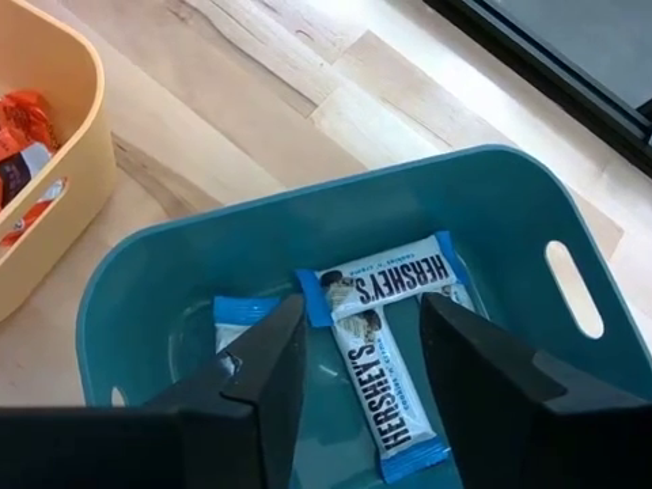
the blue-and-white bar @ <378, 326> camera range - 23.0 centimetres.
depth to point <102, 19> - 27.1 centimetres.
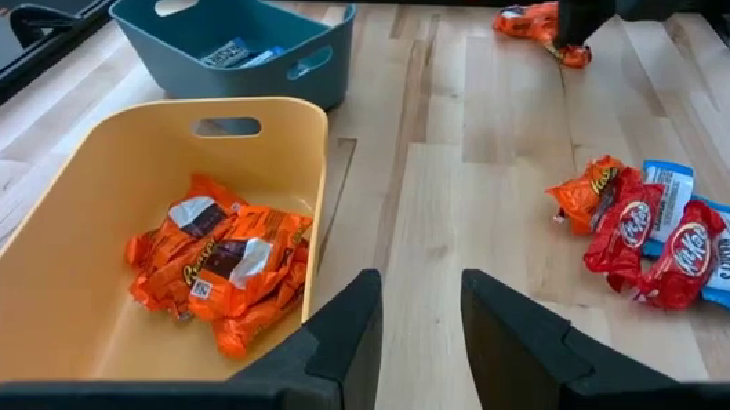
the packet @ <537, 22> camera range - 47.3 centimetres.
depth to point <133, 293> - 25.4 centimetres.
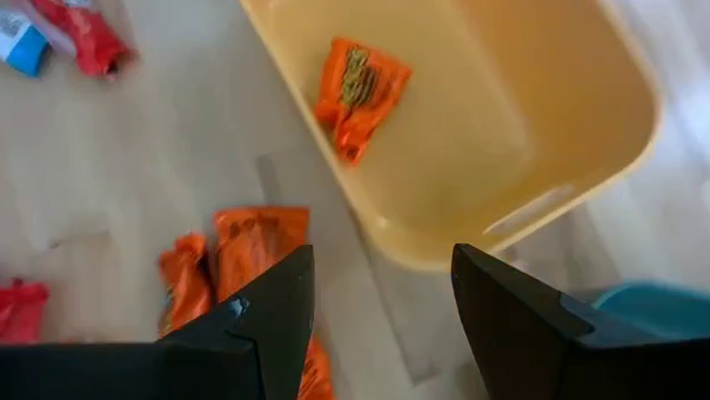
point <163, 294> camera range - 21.3 centimetres.
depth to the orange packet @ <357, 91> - 21.7 centimetres.
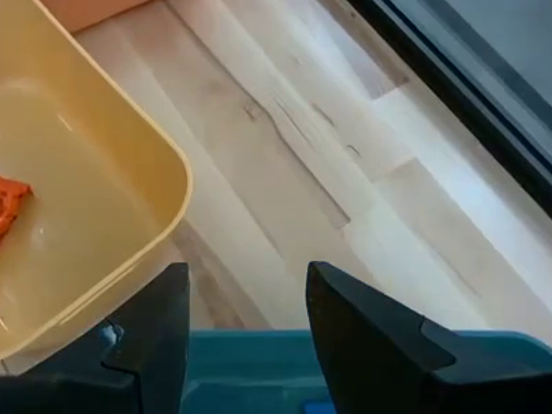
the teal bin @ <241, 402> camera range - 25.0 centimetres.
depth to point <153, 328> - 6.9 centimetres.
